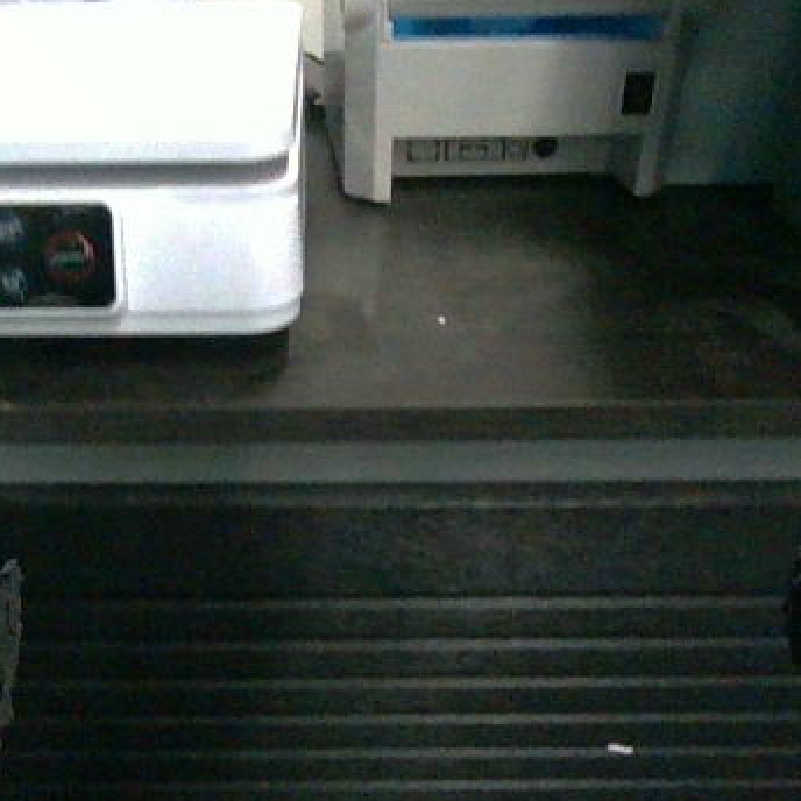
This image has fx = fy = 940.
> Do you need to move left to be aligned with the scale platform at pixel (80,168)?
Yes
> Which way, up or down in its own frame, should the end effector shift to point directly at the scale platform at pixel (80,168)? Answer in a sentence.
Go down.
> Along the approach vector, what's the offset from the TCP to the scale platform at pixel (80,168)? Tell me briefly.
Around 23.0 cm to go.
